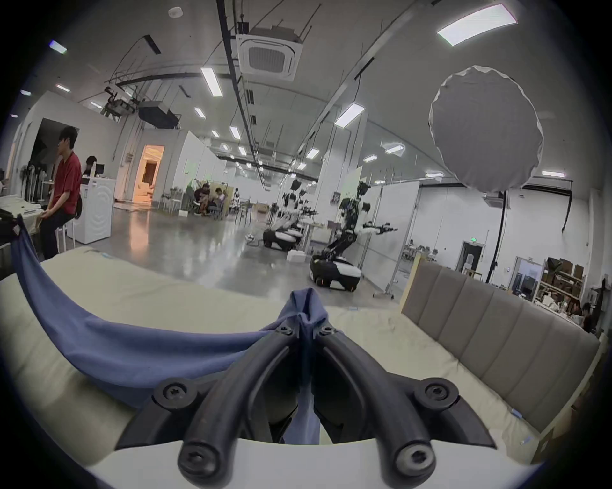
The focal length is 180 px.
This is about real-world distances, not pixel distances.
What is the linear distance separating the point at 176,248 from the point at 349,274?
2.58 meters

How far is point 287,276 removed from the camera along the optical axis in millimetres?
2559

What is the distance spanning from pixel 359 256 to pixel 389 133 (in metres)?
5.92

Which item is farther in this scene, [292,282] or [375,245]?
[375,245]

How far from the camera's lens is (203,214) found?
5814 millimetres

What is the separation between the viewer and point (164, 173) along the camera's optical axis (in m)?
5.06

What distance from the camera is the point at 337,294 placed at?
7.503 ft

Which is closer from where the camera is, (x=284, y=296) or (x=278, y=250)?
(x=284, y=296)

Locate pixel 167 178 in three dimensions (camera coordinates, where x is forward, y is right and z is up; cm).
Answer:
(511.8, -510.7, 246.8)

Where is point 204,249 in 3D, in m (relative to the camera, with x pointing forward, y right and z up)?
(2.711, -1.685, -0.068)

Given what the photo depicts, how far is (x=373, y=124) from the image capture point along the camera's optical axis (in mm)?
5765

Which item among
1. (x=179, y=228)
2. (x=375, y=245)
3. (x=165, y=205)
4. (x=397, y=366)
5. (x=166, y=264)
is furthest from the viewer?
(x=165, y=205)

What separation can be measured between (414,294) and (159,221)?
5.16m

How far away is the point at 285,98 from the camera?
17.514 ft

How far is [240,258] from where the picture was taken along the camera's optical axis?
2.76m

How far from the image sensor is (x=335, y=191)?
5919mm

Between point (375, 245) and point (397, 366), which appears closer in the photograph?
point (397, 366)

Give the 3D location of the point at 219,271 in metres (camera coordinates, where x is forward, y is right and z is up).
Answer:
(2.064, -1.060, -0.329)

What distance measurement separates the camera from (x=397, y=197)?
104.41 inches

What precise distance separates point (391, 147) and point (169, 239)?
28.247 feet

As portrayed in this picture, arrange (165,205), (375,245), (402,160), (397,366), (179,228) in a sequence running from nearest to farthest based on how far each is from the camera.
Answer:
(397,366), (375,245), (179,228), (165,205), (402,160)

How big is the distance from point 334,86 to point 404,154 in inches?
180.85

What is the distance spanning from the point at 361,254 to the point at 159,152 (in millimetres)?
7841
